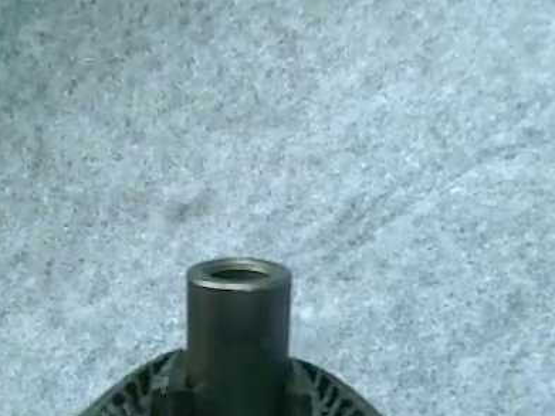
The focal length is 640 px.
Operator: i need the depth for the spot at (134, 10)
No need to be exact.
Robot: 24 cm.
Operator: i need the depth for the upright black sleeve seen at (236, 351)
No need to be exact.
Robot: 11 cm.
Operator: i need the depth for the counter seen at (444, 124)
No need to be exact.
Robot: 19 cm.
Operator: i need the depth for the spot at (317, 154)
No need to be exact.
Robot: 20 cm.
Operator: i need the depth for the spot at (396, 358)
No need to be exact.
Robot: 17 cm.
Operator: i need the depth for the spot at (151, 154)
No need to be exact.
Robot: 22 cm.
